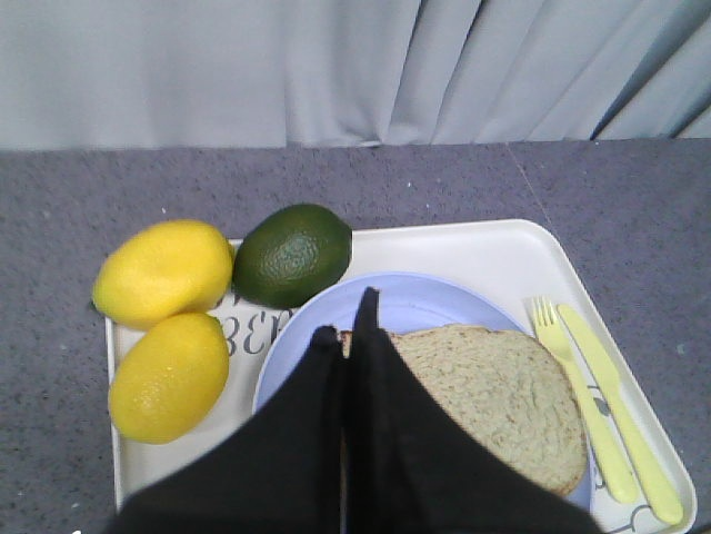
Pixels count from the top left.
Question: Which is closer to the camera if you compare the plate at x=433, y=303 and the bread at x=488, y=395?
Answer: bread

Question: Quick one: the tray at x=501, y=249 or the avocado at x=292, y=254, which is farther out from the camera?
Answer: tray

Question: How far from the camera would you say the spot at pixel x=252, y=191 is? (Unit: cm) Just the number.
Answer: 44.9

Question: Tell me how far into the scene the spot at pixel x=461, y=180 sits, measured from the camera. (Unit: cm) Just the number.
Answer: 53.0

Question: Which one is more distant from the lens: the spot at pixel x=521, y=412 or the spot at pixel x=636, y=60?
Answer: spot at pixel x=636, y=60

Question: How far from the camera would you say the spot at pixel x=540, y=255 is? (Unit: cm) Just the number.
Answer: 49.6

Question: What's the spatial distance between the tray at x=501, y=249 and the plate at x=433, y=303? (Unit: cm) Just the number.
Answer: 10.1

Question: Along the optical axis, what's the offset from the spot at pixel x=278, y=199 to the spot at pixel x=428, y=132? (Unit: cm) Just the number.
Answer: 7.5

